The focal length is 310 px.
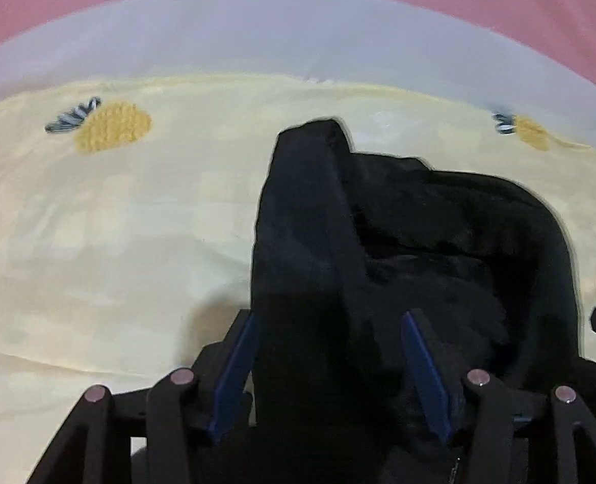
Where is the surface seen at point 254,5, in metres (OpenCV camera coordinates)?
(-0.071, -0.333, 0.352)

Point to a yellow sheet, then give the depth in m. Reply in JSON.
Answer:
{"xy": [78, 241], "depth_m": 0.251}

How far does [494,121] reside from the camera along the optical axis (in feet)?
1.543

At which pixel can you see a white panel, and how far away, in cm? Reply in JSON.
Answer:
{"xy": [282, 32], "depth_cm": 39.0}

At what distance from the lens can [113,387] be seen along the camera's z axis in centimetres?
18.1

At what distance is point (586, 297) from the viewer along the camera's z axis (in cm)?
27.2

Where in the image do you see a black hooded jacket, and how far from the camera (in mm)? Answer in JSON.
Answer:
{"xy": [414, 251], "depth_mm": 229}

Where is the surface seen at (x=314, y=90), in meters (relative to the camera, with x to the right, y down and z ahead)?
(0.021, -0.225, 0.432)

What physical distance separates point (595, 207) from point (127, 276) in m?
0.739

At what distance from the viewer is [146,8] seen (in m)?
0.329

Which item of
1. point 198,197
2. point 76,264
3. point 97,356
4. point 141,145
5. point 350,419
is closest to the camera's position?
point 350,419

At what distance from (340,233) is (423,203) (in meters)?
0.089

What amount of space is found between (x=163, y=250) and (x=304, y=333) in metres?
0.157

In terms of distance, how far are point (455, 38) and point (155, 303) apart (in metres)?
0.552

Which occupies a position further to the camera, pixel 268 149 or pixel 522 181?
pixel 522 181

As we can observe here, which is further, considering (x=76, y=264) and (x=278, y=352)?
(x=76, y=264)

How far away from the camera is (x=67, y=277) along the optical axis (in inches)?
8.90

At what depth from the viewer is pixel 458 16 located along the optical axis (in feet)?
1.170

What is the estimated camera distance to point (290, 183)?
0.633 ft

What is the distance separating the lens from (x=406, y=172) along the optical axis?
24.7 centimetres
